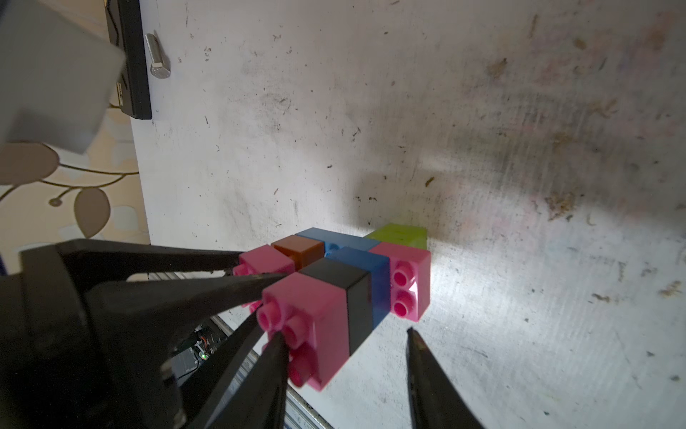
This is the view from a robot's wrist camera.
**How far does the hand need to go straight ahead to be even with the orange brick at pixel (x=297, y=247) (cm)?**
7.0 cm.

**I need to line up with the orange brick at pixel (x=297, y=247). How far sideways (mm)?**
36 mm to the left.

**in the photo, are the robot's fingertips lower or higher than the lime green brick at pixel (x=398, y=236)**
Lower.

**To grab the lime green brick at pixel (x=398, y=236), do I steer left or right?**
Right.

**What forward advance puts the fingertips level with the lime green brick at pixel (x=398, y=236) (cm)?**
8.2 cm.

